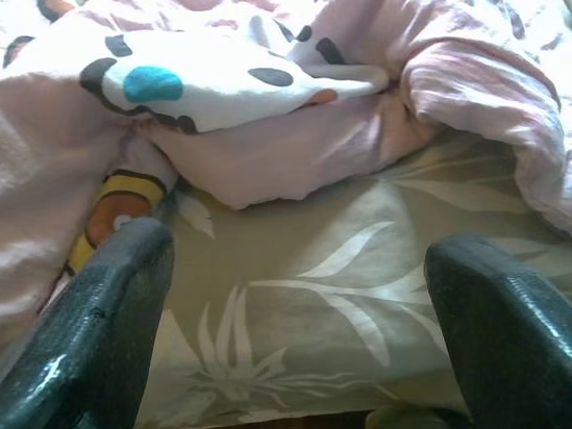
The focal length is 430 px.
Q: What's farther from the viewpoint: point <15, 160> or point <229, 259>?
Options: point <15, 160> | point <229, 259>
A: point <229, 259>
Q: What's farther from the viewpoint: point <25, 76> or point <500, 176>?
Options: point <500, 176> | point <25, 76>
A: point <500, 176>
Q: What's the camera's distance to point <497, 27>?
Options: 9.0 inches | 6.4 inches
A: 9.0 inches
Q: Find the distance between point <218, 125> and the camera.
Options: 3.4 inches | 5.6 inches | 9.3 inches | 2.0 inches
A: 9.3 inches
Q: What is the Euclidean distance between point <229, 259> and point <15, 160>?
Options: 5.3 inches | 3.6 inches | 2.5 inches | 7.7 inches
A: 5.3 inches
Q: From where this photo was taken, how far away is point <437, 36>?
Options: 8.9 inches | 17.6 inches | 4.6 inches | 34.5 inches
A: 8.9 inches
